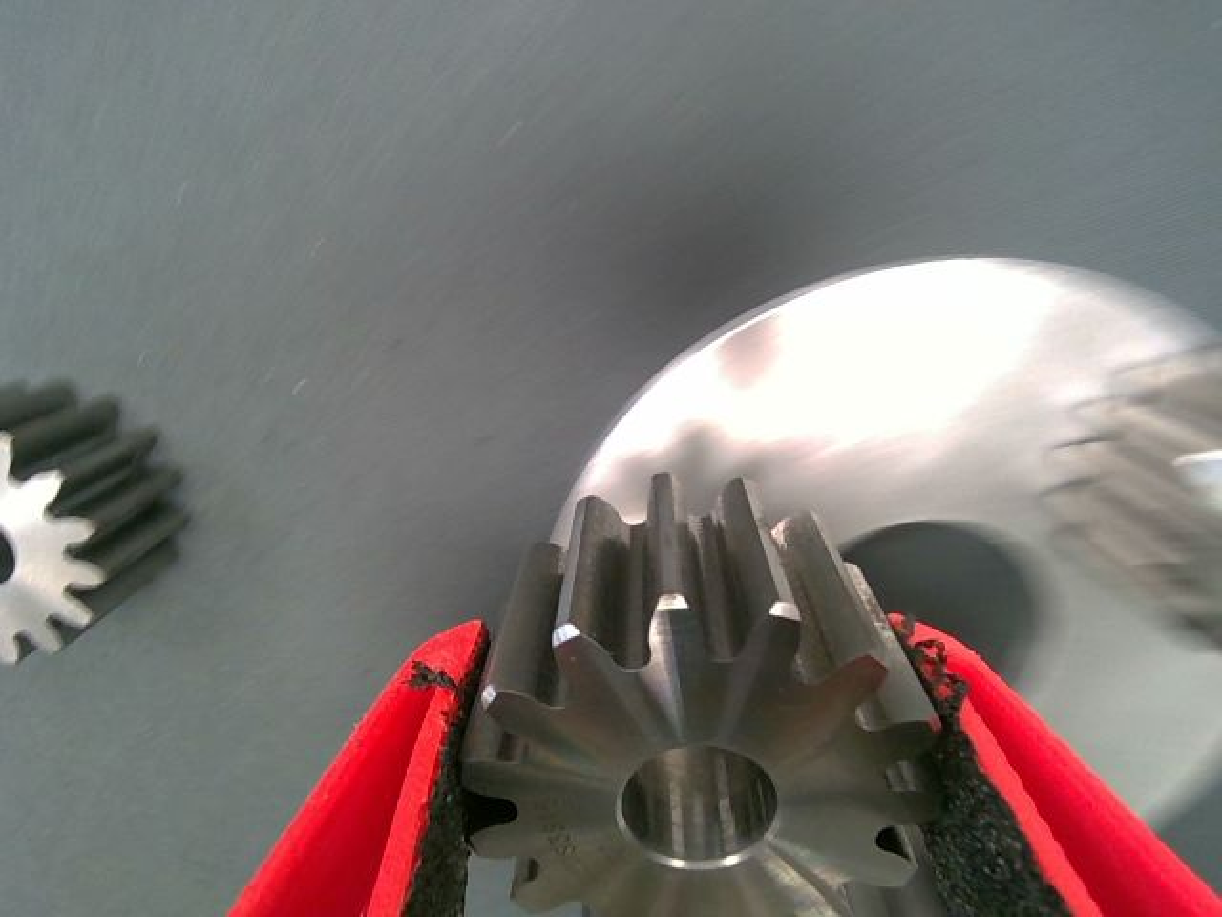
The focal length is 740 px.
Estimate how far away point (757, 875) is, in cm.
7.8
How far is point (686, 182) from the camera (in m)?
0.11
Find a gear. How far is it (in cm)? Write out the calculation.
Position in the image: (86, 516)
Endpoints: (92, 402), (92, 621)
Apparent span = 621 - 402 = 219 px
Physical span ≈ 3.6 cm
Distance from the camera = focal length · physical span / apparent span = 740 · 3.6 / 219 = 12.2 cm
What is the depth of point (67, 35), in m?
0.11
